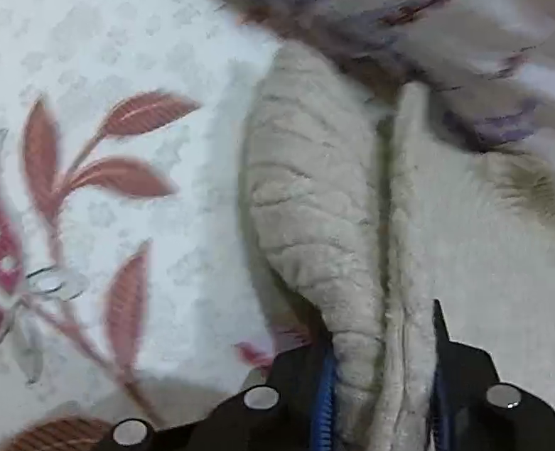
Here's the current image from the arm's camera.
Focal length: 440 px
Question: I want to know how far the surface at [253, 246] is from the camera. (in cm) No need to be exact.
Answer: 14 cm.

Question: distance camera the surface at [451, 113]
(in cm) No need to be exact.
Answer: 20 cm.

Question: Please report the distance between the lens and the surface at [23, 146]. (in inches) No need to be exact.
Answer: 4 in.

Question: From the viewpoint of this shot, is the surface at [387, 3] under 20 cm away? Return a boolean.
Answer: True

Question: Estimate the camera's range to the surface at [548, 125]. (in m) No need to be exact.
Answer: 0.18 m.

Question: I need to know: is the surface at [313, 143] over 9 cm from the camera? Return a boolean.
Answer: True

